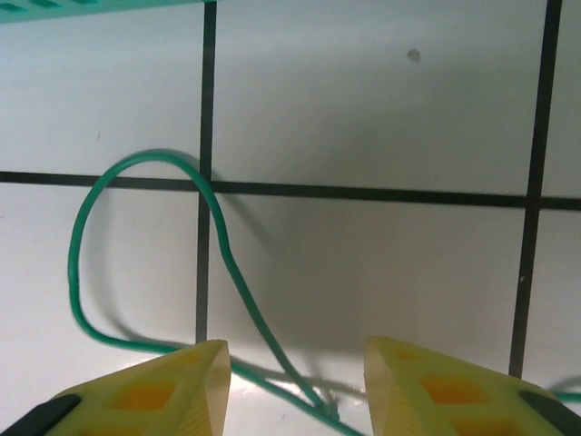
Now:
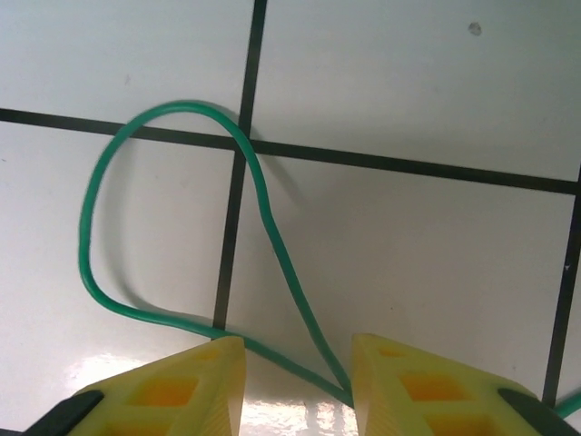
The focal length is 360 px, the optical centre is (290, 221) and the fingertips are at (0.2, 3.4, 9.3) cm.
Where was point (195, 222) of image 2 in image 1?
[171, 258]
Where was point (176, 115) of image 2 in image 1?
[143, 165]
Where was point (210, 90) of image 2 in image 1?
[172, 140]
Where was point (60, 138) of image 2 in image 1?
[49, 193]
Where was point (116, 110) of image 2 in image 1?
[93, 164]
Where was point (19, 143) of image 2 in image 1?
[14, 200]
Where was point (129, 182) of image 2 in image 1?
[109, 227]
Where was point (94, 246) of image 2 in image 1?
[83, 287]
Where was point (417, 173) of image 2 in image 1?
[371, 200]
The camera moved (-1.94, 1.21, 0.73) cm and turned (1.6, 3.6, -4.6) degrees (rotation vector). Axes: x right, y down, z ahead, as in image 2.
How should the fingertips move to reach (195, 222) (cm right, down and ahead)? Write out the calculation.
In image 1: (171, 258)
Lens distortion: small
Corrected for the turn = (171, 258) rotated by (-1.6, -3.6, 4.6) degrees = (142, 258)
Disparity in x = 142 - 195 = -53 px
Pixels from centre = 142 - 290 = -148 px
Depth = (focal length · move right - pixels from centre · move ahead) / disparity = (360 · (-1.94) - (-148) · 0.73) / (-53) = (-698.4 - (-108.04)) / (-53) = -590.36 / (-53) = 11.1 cm
Right of the camera = (x - centre x) · depth / focal length = (195 - 290) · 11.1 / 360 = -2.9 cm
Down from the camera = (y - centre y) · depth / focal length = (222 - 221) · 11.1 / 360 = 0.0 cm
Offset = (right, down, depth) - fingertips = (-2.9, 0.0, 11.1) - (0.2, 3.4, 9.3) = (-3.1, -3.4, 1.8) cm
Between the fingers? no
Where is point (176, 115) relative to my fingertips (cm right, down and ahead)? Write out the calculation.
In image 1: (143, 165)
Lens distortion: small
Corrected for the turn = (143, 165) rotated by (-1.6, -3.6, 4.6) degrees = (121, 161)
Disparity in x = 121 - 176 = -55 px
Pixels from centre = 121 - 290 = -169 px
Depth = (focal length · move right - pixels from centre · move ahead) / disparity = (360 · (-1.94) - (-169) · 0.73) / (-55) = (-698.4 - (-123.37)) / (-55) = -575.03 / (-55) = 10.5 cm
Right of the camera = (x - centre x) · depth / focal length = (176 - 290) · 10.5 / 360 = -3.3 cm
Down from the camera = (y - centre y) · depth / focal length = (115 - 221) · 10.5 / 360 = -3.1 cm
Offset = (right, down, depth) - fingertips = (-3.3, -3.1, 10.5) - (0.2, 3.4, 9.3) = (-3.5, -6.5, 1.2) cm
Between the fingers? no
